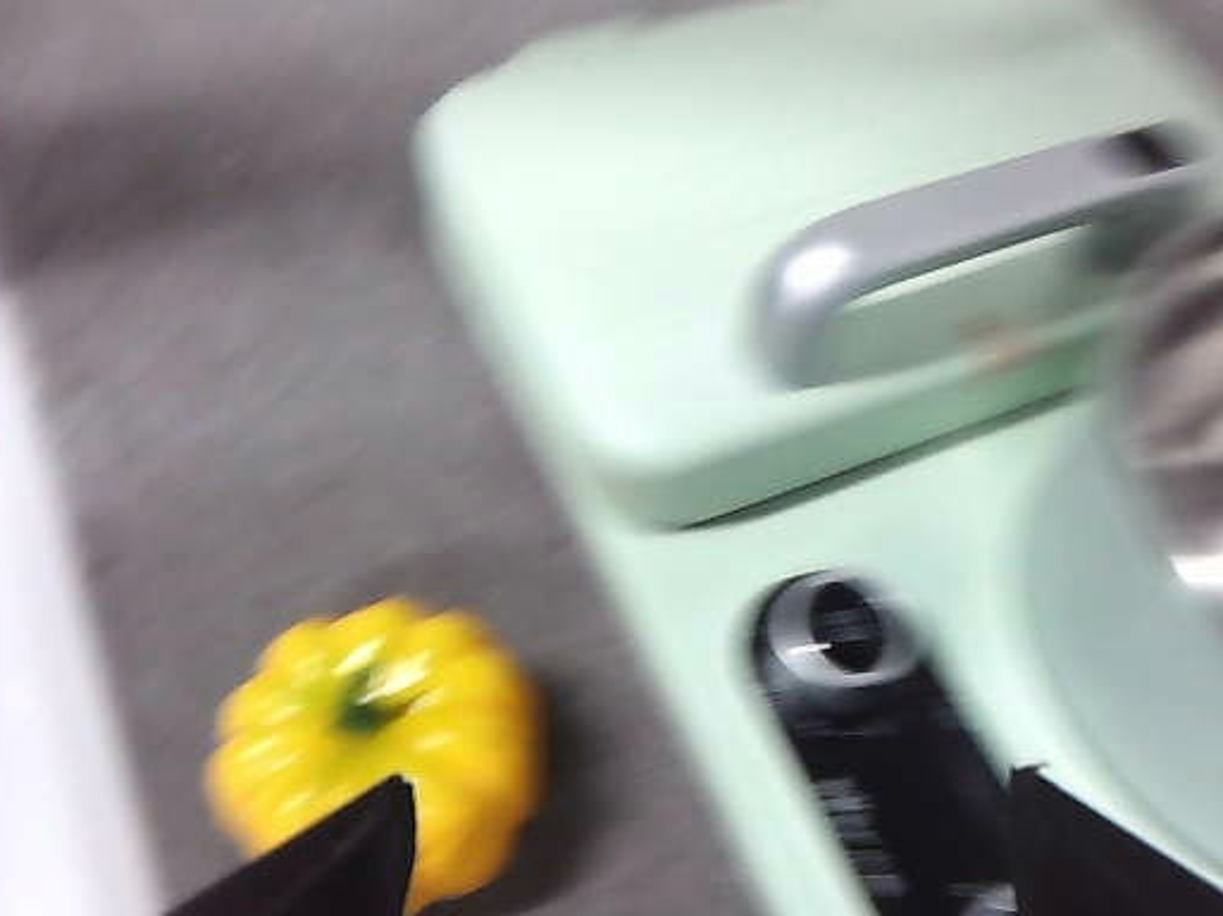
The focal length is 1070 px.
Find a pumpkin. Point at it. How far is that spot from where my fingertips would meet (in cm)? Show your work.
Where the fingertips would meet: at (718, 808), depth ≈ 12.3 cm
Pumpkin: at (377, 738), depth ≈ 27.0 cm
Forward = object depth - fingertip depth = 27.0 - 12.3 = 14.7 cm
Right of the fingertips ≈ -8.4 cm
Down from the fingertips ≈ 1.8 cm
Total distance = √(forward² + right² + down²) = √(14.7² + (-8.4)² + 1.8²) = 17.0 cm
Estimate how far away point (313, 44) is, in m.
0.48
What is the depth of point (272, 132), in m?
0.45
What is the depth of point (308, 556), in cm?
35.0
